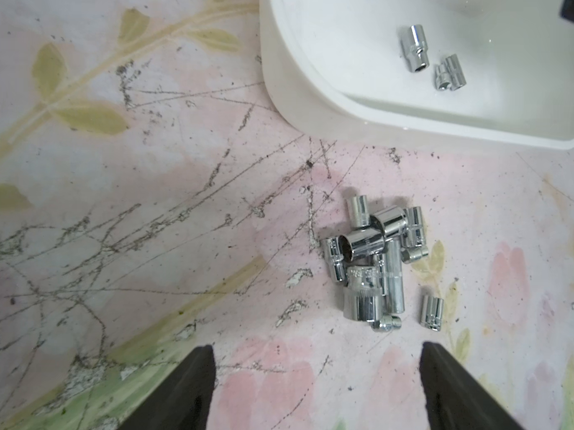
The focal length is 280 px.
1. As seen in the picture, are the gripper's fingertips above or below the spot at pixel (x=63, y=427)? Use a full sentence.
In the picture, the gripper's fingertips are above the spot at pixel (x=63, y=427).
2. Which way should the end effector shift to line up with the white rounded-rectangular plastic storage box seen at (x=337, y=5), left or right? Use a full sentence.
The side of the gripper that the white rounded-rectangular plastic storage box seen at (x=337, y=5) is on is the right.
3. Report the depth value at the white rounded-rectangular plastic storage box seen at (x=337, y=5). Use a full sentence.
Judging by eye, the white rounded-rectangular plastic storage box seen at (x=337, y=5) is 20.0 centimetres from the camera.
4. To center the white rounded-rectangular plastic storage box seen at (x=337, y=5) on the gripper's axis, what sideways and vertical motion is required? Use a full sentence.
Move the gripper 1.4 centimetres to the right and 11.5 centimetres up.
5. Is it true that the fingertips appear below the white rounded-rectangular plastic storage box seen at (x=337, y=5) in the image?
Yes.
